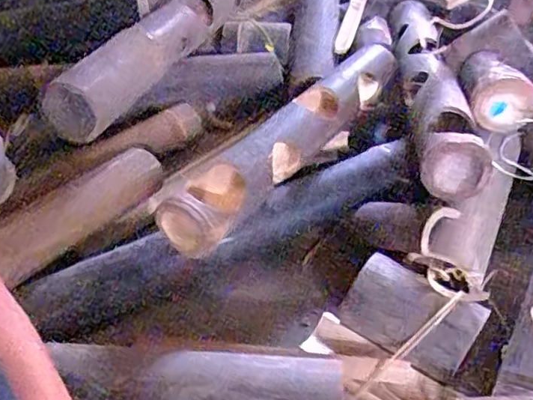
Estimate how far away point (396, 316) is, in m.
0.56
